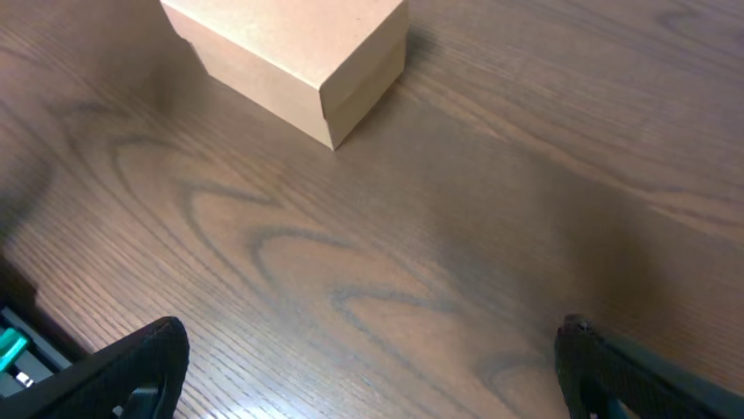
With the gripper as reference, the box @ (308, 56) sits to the left.
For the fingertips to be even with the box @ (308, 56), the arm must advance 27 cm.
